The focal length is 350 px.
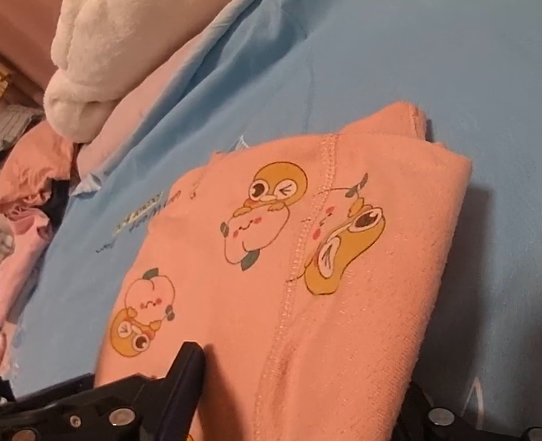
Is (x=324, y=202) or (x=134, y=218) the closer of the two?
(x=324, y=202)

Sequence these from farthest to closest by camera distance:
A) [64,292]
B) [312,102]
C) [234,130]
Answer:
[64,292]
[234,130]
[312,102]

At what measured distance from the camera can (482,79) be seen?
0.431 ft

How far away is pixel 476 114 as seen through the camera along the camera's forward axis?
0.125 meters

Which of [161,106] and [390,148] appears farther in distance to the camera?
[161,106]

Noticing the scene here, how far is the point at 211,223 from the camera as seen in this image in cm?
15.9

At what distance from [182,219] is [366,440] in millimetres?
145

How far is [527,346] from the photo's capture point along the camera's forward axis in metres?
0.072

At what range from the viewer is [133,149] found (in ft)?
1.290

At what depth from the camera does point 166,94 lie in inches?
13.51

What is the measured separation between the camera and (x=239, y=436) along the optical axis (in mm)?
83

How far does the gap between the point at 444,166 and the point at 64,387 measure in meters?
0.222

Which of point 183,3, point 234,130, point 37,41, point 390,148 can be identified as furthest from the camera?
point 37,41

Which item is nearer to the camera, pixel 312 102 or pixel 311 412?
pixel 311 412

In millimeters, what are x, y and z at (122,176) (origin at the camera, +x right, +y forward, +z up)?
(-183, 408, 58)

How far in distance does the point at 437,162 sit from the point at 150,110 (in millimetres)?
338

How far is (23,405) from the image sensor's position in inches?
5.77

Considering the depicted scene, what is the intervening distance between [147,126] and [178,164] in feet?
0.279

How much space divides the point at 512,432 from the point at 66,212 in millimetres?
735

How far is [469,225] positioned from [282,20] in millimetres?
236

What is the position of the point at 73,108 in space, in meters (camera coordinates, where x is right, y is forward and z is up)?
(-0.326, 0.499, 0.195)

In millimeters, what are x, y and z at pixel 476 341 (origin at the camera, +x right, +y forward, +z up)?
(58, 83, -33)

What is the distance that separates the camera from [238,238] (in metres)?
0.139
